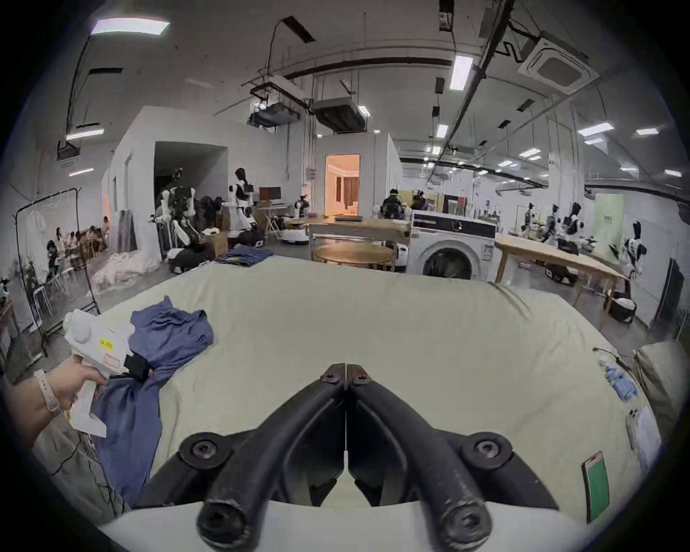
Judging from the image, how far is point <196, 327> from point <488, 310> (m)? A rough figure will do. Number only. 0.9
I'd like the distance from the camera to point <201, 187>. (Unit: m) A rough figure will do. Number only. 4.3
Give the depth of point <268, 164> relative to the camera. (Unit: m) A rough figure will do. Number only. 5.1
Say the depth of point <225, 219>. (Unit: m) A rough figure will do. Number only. 4.2
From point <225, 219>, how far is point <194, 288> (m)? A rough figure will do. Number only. 4.4
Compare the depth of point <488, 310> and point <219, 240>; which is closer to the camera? point <488, 310>
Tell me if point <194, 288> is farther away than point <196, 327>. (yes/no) Yes
